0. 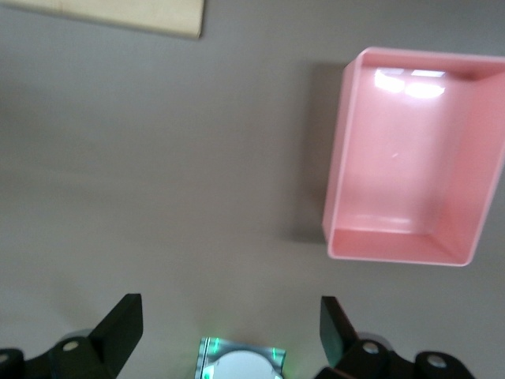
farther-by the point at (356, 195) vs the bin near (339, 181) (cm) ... 10.5
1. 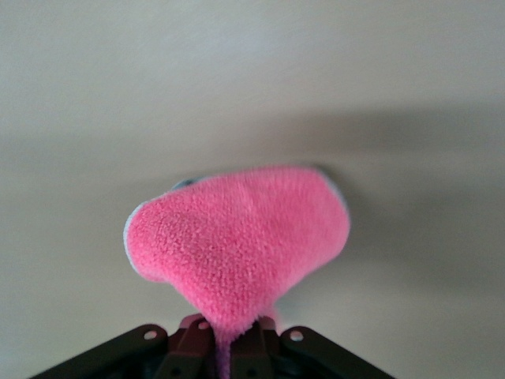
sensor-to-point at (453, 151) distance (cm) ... 20.9
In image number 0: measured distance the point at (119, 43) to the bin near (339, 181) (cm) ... 42.4
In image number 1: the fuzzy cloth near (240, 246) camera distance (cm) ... 13.7
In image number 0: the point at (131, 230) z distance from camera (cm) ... 60.7
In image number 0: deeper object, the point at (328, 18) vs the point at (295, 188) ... point at (295, 188)
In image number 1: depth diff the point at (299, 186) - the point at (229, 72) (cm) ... -3.0
